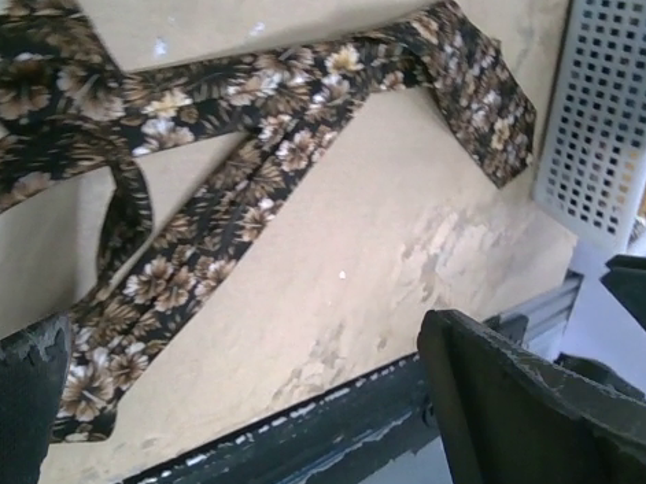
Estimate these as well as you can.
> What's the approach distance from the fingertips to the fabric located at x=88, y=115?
9.1 centimetres
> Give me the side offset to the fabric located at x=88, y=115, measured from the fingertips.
6.5 centimetres left
